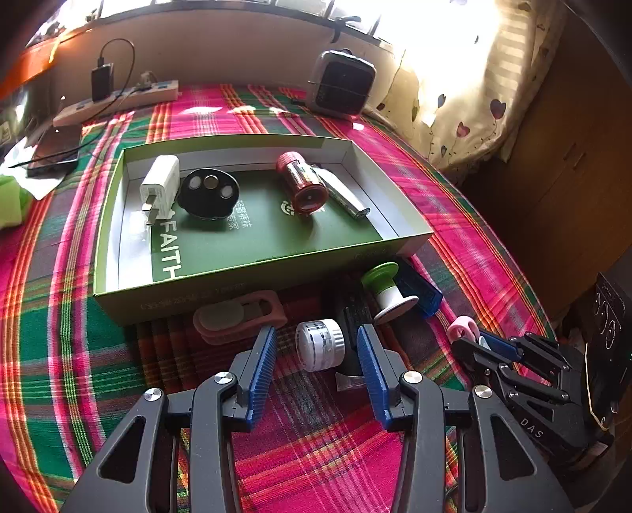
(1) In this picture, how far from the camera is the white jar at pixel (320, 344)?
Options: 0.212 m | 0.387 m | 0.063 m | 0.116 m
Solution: 0.116 m
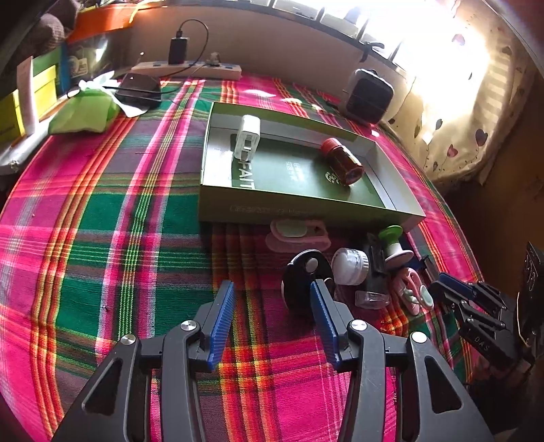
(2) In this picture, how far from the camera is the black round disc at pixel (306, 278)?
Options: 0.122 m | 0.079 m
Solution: 0.122 m
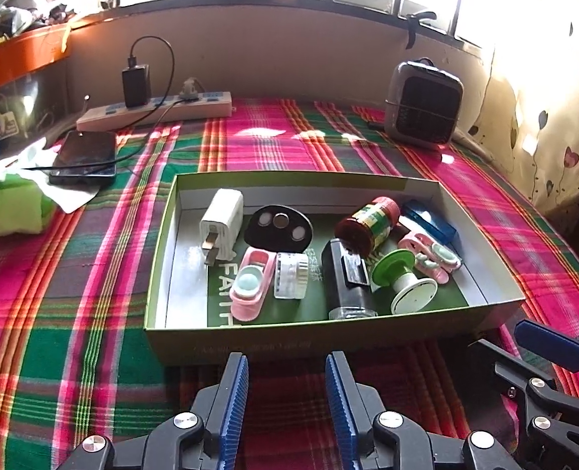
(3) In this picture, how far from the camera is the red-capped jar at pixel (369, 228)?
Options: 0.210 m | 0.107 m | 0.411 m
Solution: 0.210 m
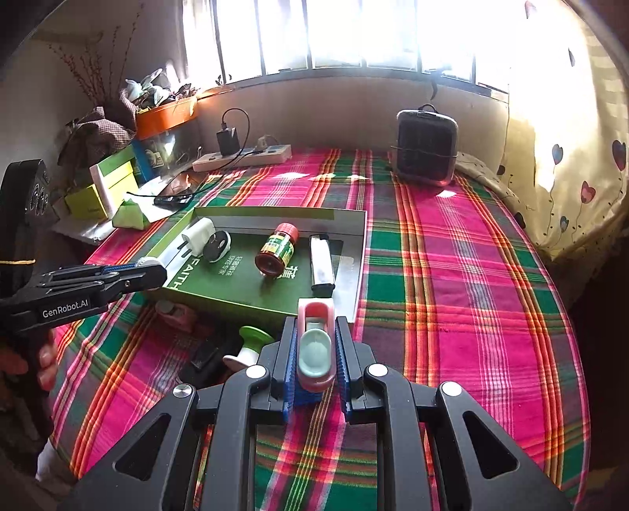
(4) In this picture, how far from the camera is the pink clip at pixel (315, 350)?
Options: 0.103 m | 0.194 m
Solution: 0.103 m
